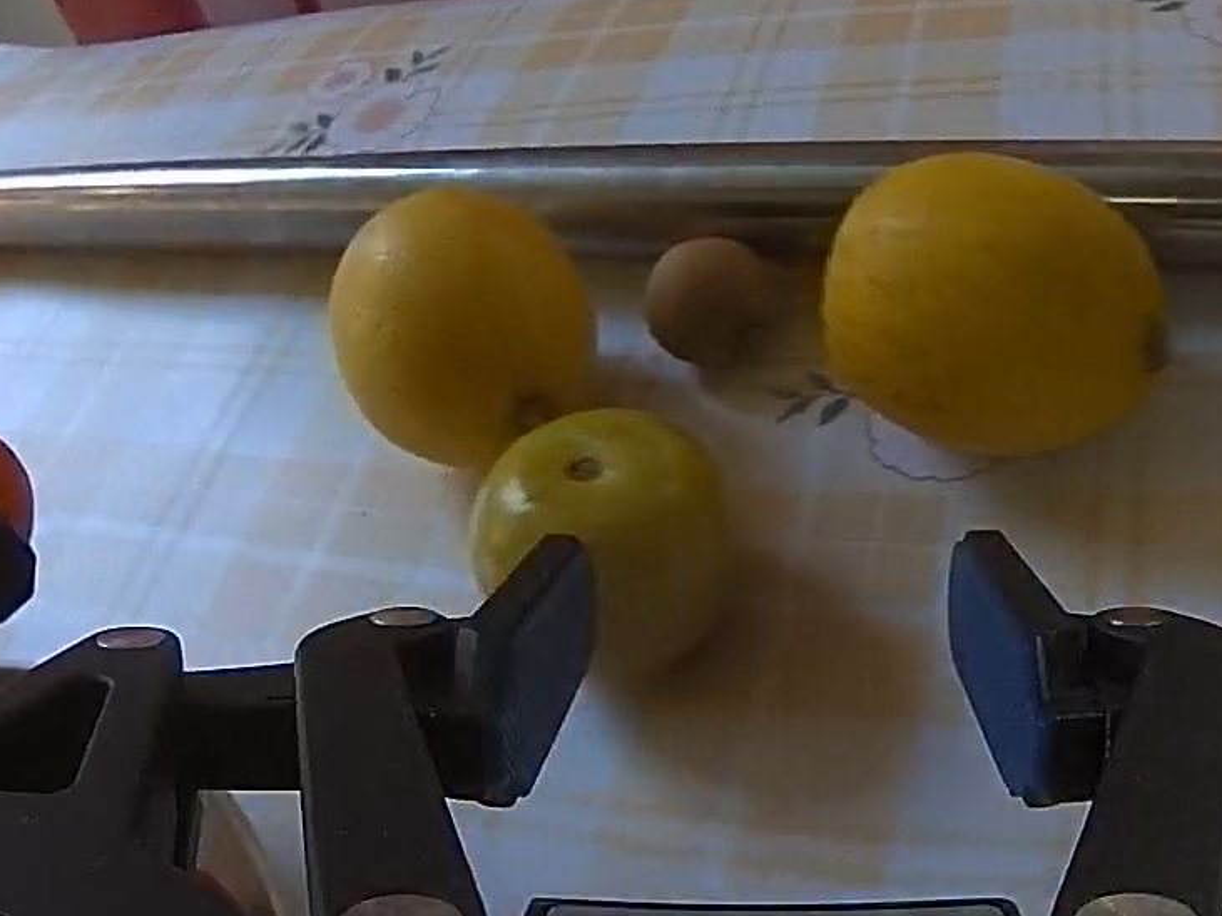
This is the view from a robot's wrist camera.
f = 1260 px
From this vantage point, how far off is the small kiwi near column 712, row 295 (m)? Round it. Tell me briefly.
The depth of the small kiwi near column 712, row 295 is 0.27 metres.
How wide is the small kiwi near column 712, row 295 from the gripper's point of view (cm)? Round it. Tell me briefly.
The small kiwi near column 712, row 295 is roughly 3 centimetres across.
